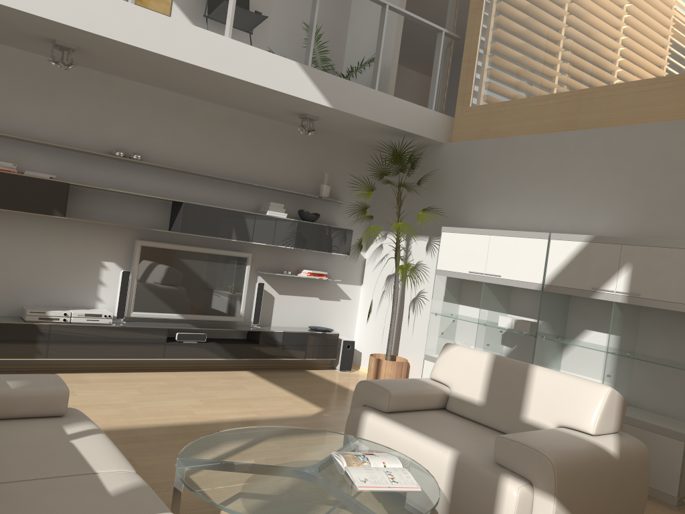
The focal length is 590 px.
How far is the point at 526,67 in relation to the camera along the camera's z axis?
19.0 feet

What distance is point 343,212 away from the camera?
7.07 meters

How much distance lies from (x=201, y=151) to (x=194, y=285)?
1.35m

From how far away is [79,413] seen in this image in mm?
2933

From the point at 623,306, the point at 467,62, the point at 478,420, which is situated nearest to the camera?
the point at 478,420

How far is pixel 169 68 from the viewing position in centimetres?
493

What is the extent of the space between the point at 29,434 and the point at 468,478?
2.03m

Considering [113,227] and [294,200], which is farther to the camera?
[294,200]

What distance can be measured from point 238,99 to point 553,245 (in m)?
3.18

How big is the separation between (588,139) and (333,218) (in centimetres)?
298

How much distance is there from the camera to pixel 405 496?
8.36 ft

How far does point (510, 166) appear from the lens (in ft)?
18.7

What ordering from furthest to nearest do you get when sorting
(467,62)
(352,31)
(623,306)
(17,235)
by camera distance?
(352,31)
(467,62)
(17,235)
(623,306)

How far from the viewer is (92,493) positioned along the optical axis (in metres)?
2.07

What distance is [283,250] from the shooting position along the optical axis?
6627mm

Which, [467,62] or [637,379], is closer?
[637,379]

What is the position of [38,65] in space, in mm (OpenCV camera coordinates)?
(-2586, -1624, 5046)

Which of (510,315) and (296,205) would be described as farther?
(296,205)

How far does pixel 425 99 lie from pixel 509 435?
10768mm

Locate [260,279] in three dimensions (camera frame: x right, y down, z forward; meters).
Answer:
(-0.90, 0.24, 6.48)

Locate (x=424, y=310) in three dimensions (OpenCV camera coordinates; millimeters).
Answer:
(886, 582, 6417)

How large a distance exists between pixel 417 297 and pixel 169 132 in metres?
3.09

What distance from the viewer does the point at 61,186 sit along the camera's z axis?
4.96 metres
